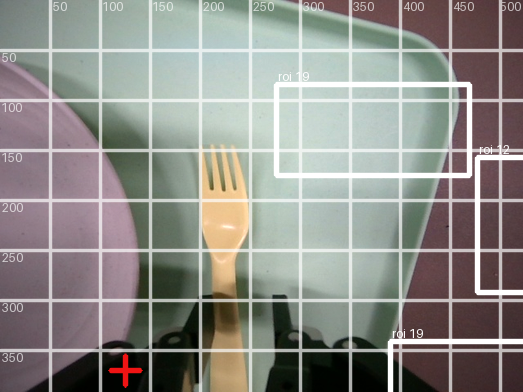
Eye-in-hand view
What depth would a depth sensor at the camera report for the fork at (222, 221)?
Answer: 16 centimetres.
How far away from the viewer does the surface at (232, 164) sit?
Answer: 16 centimetres.
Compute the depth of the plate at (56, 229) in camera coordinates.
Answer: 16 centimetres.
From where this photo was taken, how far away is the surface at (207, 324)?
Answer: 14 centimetres.
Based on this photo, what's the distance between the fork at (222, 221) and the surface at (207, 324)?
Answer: 5 centimetres.
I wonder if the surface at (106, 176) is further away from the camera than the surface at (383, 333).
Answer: No.
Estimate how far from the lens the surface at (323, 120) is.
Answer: 16 centimetres.
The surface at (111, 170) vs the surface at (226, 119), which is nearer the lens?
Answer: The surface at (111, 170).
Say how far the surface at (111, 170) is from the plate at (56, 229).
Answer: 5 centimetres.
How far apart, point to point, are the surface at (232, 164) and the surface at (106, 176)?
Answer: 6 centimetres.
